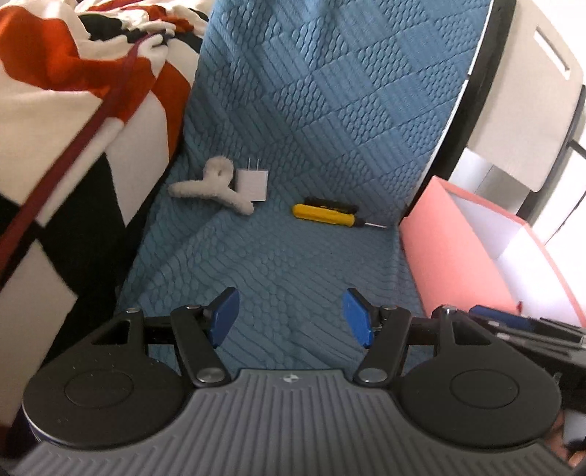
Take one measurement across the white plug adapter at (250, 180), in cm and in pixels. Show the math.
Real span ≈ 4.3 cm
Edge pixels: (235, 179), (267, 182)
Span in the image = sqrt((267 - 235)^2 + (182 - 179)^2) = 32 px
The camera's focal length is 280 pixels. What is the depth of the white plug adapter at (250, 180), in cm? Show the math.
Distance = focal length * real span / span in the image = 280 * 4.3 / 32 = 37.6 cm
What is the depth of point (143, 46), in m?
0.247
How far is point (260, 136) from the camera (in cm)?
35.0
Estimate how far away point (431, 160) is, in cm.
39.0
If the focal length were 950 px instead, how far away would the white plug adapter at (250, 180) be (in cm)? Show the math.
Distance = focal length * real span / span in the image = 950 * 4.3 / 32 = 127.7 cm
